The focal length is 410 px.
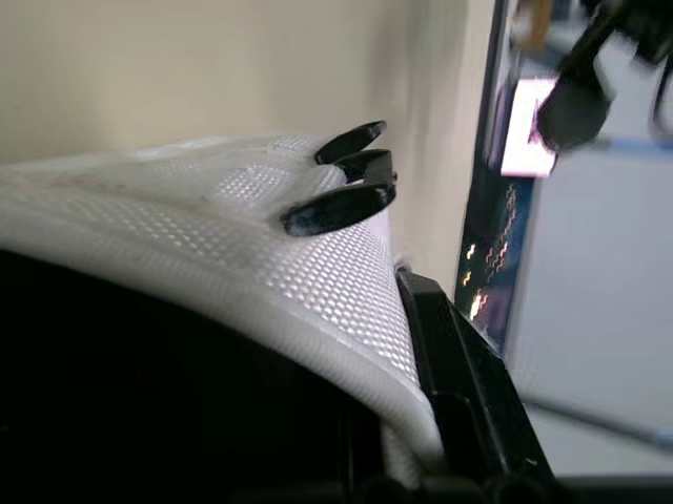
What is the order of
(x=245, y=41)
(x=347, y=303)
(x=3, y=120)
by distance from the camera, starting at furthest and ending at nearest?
1. (x=245, y=41)
2. (x=3, y=120)
3. (x=347, y=303)

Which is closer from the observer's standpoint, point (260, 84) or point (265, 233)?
point (265, 233)

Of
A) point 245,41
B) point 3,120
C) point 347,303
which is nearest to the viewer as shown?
point 347,303

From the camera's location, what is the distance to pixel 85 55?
9.2 cm

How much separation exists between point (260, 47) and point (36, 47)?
83 mm

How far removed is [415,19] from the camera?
29.5 cm

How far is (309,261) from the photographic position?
6.1 centimetres

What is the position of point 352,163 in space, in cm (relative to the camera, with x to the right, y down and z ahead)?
(0.3, -1.8, 8.3)

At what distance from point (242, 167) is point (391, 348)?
0.04 metres

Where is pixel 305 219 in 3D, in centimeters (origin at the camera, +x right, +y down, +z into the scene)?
(-0.5, -0.5, 6.4)

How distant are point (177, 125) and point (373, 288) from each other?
0.288 feet

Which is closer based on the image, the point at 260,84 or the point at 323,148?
the point at 323,148

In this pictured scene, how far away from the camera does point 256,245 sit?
0.06m

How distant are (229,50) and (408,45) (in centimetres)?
19.8

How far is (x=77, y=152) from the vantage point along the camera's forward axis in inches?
3.72

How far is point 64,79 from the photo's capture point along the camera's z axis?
89 mm

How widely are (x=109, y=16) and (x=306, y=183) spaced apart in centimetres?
6.8

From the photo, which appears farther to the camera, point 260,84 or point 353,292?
point 260,84

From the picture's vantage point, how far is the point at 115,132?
102 millimetres

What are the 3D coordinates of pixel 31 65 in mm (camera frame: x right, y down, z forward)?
(-62, -38, 82)

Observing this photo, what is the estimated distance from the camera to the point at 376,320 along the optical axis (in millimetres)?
60

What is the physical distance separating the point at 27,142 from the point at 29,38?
2.0 centimetres

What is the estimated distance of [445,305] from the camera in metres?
0.07
